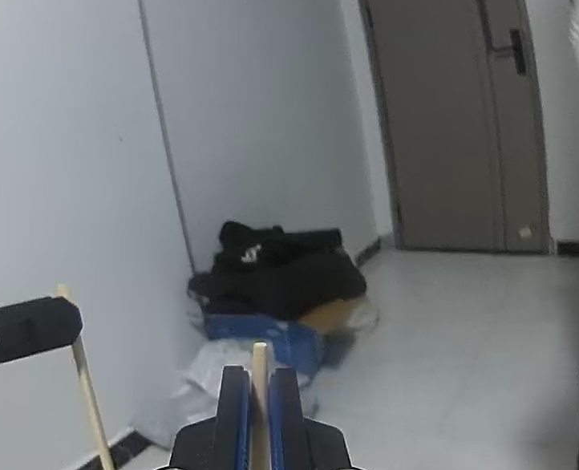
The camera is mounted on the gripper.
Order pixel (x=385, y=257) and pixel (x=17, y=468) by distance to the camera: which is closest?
Pixel (x=17, y=468), I think.

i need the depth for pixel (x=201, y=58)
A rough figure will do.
About 1.5 meters.

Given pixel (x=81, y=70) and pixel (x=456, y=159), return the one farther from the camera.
Pixel (x=456, y=159) is the more distant one.

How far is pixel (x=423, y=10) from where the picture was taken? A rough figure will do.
Estimated at 2.2 meters.

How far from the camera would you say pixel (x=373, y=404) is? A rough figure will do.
That's 1.4 meters.

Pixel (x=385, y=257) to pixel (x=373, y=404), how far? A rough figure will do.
~1.3 meters

